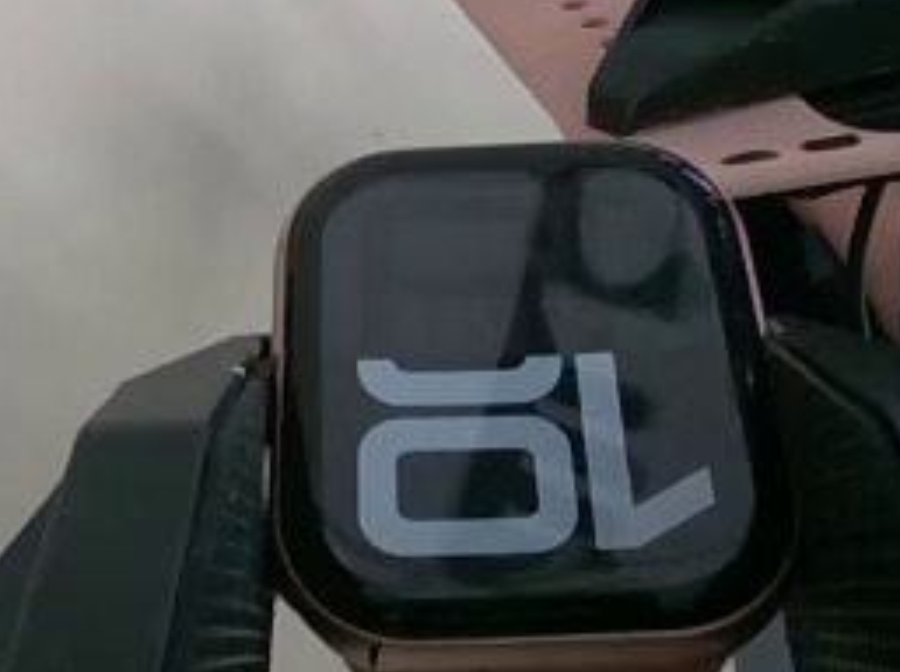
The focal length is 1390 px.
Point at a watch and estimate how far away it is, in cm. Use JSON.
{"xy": [534, 519], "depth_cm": 8.6}
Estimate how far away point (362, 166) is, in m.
0.104
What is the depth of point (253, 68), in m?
0.238
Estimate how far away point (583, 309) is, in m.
0.095
